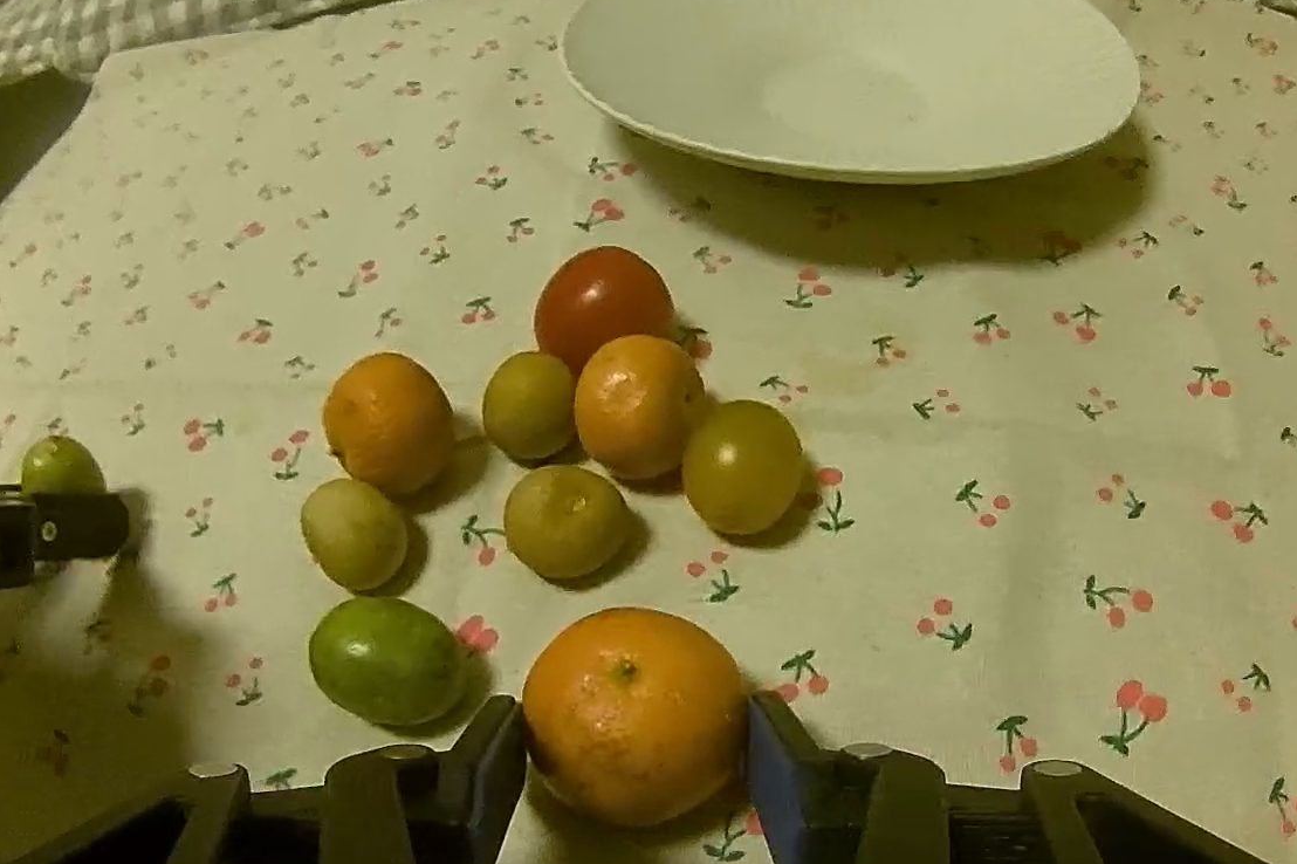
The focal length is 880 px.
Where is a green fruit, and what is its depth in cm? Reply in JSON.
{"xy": [384, 658], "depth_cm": 17.4}
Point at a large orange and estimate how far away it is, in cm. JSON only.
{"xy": [631, 700], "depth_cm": 13.0}
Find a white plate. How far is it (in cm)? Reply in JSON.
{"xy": [825, 56], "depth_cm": 32.3}
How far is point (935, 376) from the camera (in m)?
0.22
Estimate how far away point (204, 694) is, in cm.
19.8
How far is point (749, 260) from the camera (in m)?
0.26
